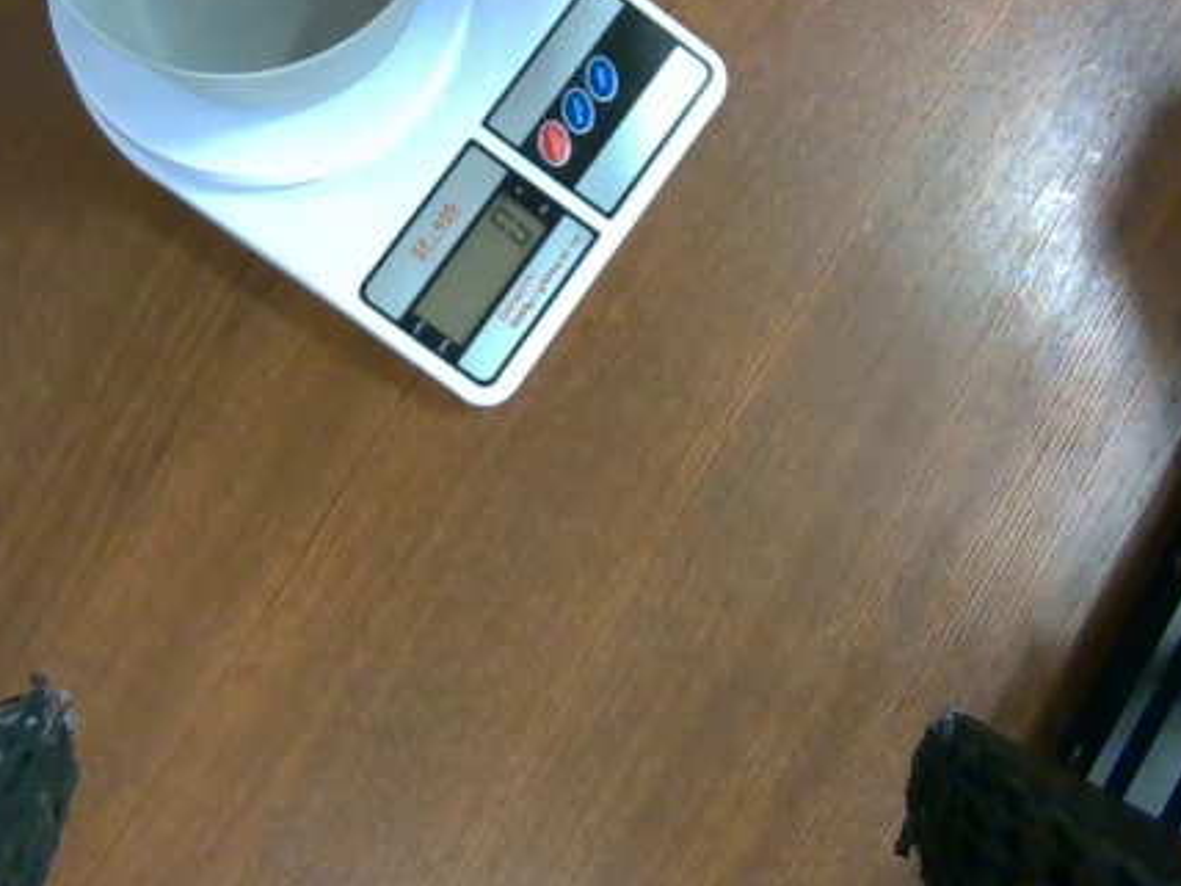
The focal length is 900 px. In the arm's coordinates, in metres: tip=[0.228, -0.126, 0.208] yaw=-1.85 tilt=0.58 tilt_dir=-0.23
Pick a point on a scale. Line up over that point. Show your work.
Scale: pixel (440, 191)
Going straight down, the gripper lands at: (520, 610)
Offset right in the picture ≈ -0.029 m
Offset up in the picture ≈ 0.142 m
Picture right, in the arm's axes = (cos(yaw), sin(yaw)) = (cos(-1.85), sin(-1.85)) = (-0.276, -0.961)
Picture up, in the arm's axes = (-sin(yaw), cos(yaw)) = (0.961, -0.276)
Move = offset right * picture right + offset up * picture up = -0.029 * (-0.276, -0.961) + 0.142 * (0.961, -0.276) = (0.144, -0.011) m
Target = tip + move = (0.228, -0.126) + (0.144, -0.011) = (0.372, -0.137) m
Distance to move = sqrt(0.144^2 + (-0.011)^2) = 0.144 m
Already lined up (within 0.02 m)? 0.144 >= 0.02, so no
